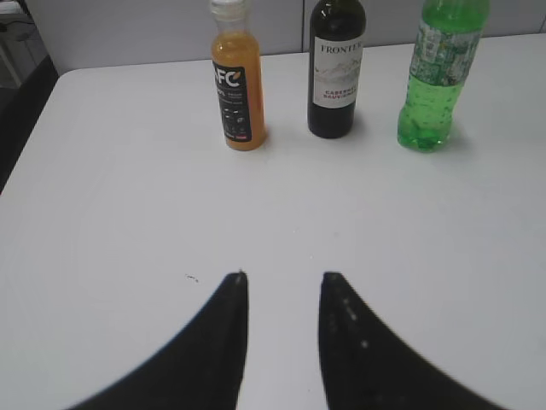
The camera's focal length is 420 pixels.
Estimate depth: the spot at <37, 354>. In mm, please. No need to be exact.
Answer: 355 millimeters
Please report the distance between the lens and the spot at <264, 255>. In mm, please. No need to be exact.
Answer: 422 millimeters
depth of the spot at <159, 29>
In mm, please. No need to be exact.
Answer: 631 millimeters
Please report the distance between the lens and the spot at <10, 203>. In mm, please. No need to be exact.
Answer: 470 millimeters
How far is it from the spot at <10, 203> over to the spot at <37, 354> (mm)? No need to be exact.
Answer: 193 millimeters
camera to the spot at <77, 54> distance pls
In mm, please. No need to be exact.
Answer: 645 millimeters
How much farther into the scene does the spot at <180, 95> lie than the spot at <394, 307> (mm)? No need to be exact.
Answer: 232 millimeters
